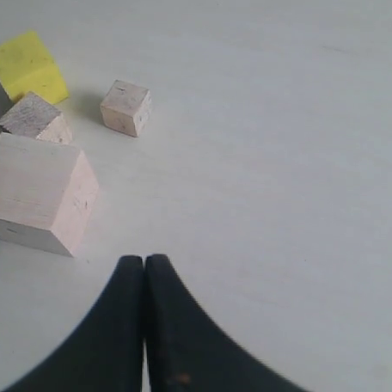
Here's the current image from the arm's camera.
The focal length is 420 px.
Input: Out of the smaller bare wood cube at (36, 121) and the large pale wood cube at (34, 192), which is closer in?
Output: The large pale wood cube
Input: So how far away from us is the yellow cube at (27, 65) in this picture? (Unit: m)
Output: 0.453 meters
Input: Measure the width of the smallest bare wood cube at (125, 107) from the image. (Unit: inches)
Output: 2.1 inches
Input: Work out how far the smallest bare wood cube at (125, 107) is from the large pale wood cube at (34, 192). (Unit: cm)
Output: 13.7 centimeters
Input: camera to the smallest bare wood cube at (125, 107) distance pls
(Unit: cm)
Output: 43.6 centimeters
